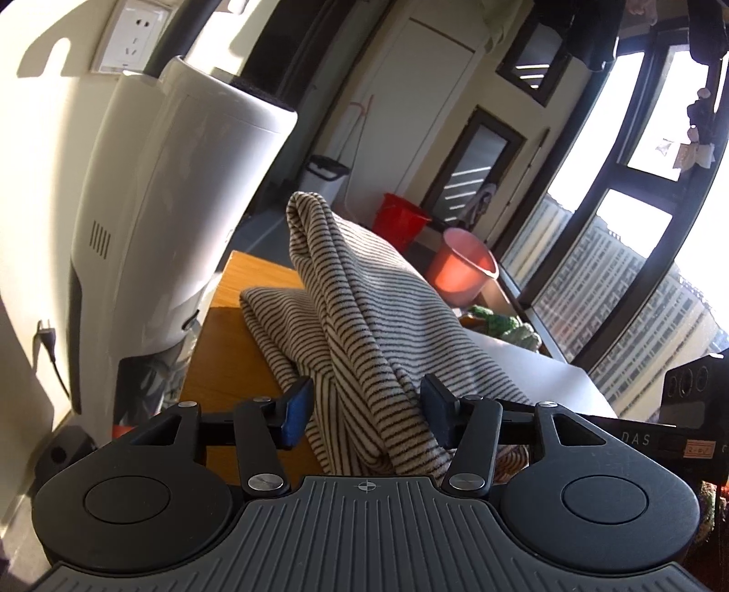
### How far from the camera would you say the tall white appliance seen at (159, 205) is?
0.161 metres.

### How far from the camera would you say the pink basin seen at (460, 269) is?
1.824 metres.

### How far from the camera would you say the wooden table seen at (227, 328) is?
0.212 metres.

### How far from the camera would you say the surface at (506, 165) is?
2.062 metres.

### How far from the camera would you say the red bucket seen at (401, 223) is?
1.966 metres.

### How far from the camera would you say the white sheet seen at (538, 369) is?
0.405 metres.

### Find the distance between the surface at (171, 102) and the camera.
0.134 metres.

